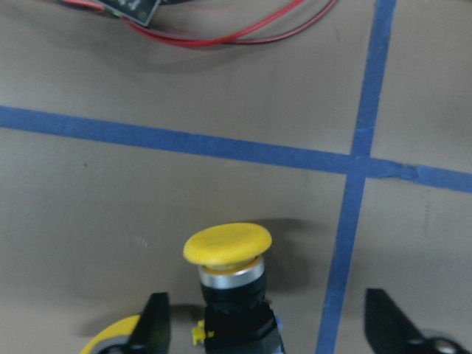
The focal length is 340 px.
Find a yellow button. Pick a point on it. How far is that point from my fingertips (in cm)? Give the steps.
Where the fingertips would meet: pixel (264, 301), depth: about 16.0 cm
Yellow button: pixel (220, 246), depth: about 13.6 cm
Ahead = object depth - fingertip depth = 13.6 - 16.0 = -2.4 cm
Right of the fingertips: about -2.0 cm
Down from the fingertips: about -3.0 cm
Straight-line distance = sqrt(ahead^2 + right^2 + down^2) = sqrt((-2.4)^2 + (-2.0)^2 + (-3.0)^2) = 4.3 cm
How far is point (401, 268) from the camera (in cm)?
17.3
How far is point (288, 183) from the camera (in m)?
0.166
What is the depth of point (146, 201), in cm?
16.2
